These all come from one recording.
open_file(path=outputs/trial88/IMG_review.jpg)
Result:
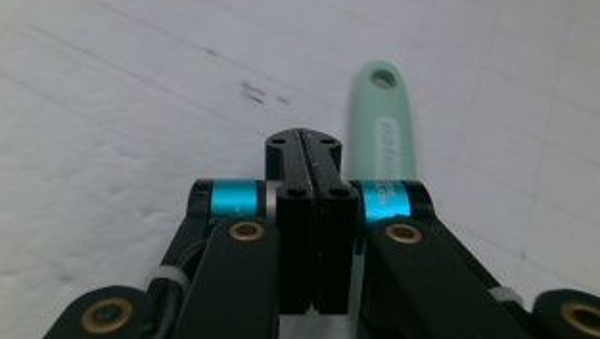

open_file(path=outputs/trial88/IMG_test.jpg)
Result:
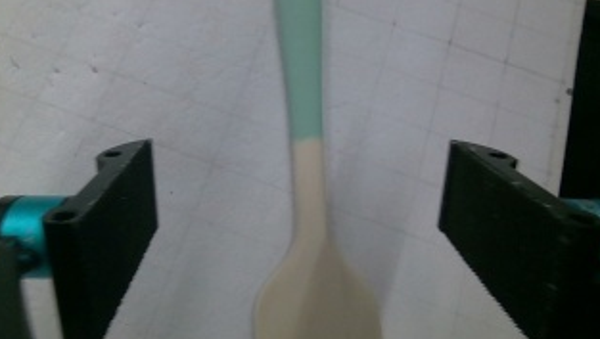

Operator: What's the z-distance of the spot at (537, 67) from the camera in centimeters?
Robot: 17.5 cm
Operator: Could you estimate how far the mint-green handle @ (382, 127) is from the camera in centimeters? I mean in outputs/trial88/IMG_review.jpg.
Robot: 12.9 cm
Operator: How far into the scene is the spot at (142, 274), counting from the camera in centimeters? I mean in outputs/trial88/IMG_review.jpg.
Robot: 10.4 cm
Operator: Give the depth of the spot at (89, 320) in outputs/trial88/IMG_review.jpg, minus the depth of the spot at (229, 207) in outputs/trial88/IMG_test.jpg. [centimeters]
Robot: -9.5 cm
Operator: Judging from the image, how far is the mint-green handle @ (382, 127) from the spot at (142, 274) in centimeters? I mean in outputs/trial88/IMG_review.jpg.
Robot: 8.0 cm
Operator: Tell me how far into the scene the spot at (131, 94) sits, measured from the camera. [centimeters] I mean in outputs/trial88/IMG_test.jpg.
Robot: 15.0 cm
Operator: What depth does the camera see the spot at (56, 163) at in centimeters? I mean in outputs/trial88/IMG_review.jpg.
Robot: 11.2 cm
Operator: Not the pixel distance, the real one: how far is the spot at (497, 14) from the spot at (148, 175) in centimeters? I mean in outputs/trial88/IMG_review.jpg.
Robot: 13.7 cm
